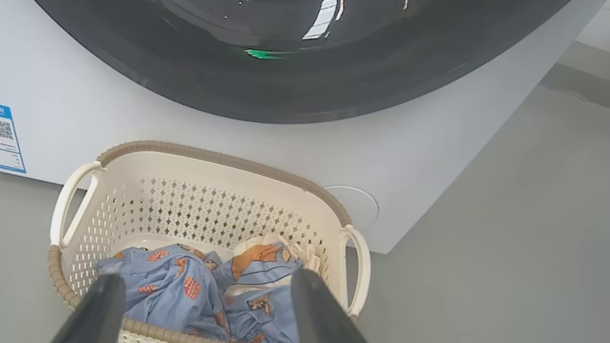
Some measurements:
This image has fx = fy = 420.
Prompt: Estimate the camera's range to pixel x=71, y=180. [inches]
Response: 14.3 in

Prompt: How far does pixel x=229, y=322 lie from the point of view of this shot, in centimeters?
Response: 42.9 cm

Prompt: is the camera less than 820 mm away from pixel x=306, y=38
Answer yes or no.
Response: Yes

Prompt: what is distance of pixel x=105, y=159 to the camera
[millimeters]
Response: 403 mm

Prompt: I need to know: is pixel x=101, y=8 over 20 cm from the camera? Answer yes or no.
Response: Yes

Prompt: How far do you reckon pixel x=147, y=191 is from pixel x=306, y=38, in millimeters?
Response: 250 mm

